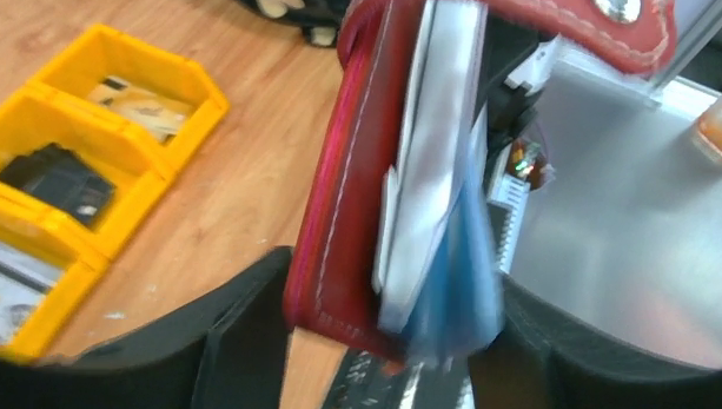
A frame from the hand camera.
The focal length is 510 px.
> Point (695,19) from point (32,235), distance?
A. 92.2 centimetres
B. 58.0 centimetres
A
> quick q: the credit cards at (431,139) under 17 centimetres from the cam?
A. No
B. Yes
B
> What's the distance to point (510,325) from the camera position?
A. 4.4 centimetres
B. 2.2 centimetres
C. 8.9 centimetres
C
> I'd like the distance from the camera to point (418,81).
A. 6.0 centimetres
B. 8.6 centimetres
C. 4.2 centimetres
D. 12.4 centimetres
B
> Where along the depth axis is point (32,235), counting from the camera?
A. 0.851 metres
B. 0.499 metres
B
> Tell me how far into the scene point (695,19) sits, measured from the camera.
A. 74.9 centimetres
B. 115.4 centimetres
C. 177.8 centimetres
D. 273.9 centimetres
A
